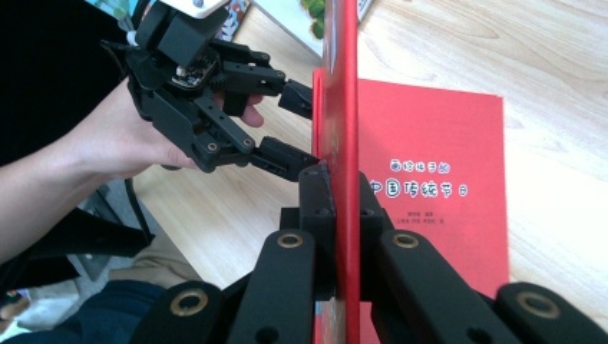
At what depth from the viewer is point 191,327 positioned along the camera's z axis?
48mm

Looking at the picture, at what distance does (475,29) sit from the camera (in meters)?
0.308

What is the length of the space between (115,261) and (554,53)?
154.9 cm

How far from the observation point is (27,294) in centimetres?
126.4

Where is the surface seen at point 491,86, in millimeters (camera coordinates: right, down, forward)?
(179, -81, 295)

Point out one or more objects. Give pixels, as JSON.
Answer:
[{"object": "book", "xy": [347, 86]}]

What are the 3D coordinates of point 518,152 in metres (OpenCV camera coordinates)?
(0.194, -0.017, 0.279)

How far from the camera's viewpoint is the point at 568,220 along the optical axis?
0.849 ft

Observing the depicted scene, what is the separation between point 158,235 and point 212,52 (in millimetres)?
386

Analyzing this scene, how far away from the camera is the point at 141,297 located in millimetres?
401

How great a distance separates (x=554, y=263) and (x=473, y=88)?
0.554 ft

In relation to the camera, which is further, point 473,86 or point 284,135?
point 284,135

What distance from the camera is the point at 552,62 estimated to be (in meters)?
0.278

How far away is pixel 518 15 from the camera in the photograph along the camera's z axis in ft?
0.967

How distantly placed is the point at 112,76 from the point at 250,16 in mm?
245

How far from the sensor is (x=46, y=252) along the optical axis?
47.7cm

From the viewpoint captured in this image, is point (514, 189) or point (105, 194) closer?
point (514, 189)

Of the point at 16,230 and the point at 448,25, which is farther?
the point at 448,25
